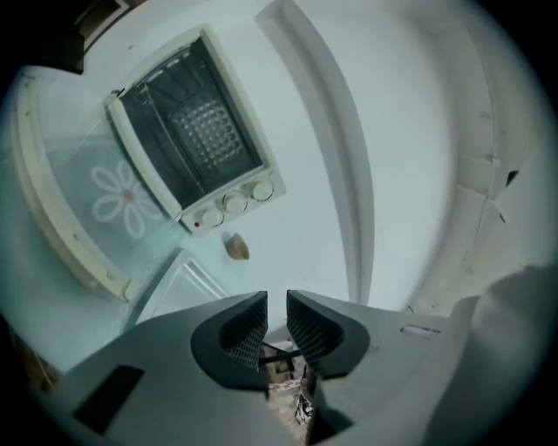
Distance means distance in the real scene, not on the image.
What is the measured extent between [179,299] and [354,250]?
1090 mm

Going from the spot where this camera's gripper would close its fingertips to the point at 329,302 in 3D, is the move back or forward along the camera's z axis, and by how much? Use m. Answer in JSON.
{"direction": "back", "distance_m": 0.032}

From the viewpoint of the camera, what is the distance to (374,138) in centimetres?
47.4

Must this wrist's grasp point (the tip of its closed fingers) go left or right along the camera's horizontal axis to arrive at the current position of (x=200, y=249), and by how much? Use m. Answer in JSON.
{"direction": "left", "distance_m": 0.219}

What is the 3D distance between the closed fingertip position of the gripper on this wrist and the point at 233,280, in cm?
37.6

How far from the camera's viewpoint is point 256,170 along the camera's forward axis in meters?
0.26

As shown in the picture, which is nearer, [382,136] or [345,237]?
[382,136]

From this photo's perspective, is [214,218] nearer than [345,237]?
Yes

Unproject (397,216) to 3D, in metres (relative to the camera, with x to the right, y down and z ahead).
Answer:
(0.786, -0.050, 0.704)

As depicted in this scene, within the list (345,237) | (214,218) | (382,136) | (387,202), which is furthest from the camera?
(345,237)

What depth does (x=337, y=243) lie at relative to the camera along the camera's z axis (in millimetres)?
877

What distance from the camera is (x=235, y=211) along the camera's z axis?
270mm

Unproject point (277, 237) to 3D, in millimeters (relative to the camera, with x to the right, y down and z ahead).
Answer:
(-7, 78, 758)

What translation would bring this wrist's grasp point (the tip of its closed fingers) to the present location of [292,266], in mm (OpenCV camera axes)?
(85, 235, 762)

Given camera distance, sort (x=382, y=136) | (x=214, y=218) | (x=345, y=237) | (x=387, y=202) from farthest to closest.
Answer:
(x=345, y=237)
(x=387, y=202)
(x=382, y=136)
(x=214, y=218)

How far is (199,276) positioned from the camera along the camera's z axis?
0.27m

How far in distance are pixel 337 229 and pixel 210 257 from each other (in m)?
0.76

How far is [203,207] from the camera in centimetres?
26.1

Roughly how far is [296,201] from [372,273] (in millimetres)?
874

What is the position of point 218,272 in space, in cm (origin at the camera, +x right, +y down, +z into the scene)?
(-17.9, 14.3, 35.7)

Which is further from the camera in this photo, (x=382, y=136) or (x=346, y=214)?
(x=346, y=214)

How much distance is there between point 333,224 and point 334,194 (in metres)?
0.19

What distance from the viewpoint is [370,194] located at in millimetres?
616

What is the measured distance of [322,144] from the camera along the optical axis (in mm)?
593

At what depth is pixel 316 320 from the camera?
0.07 metres

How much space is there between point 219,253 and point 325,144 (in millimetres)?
696

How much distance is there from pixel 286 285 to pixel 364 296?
944 millimetres
